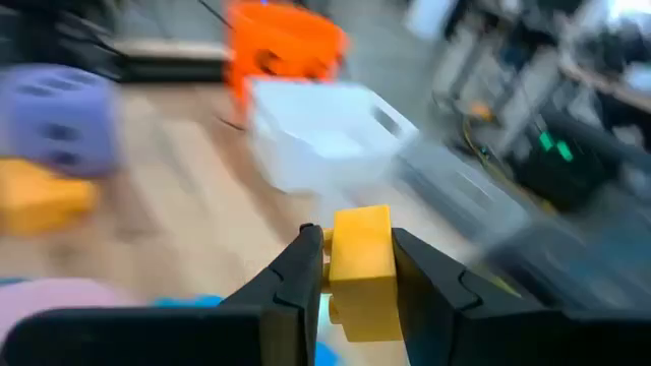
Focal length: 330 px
How far into the scene is the surface at (588, 17), counting from the camera (feet)? Tell me briefly. Answer: It's about 8.8 feet away.
Tell me the distance from the viewpoint to the yellow brick at (362, 266). Report lengths in feet. Tell me briefly. Answer: About 0.3 feet from the camera.
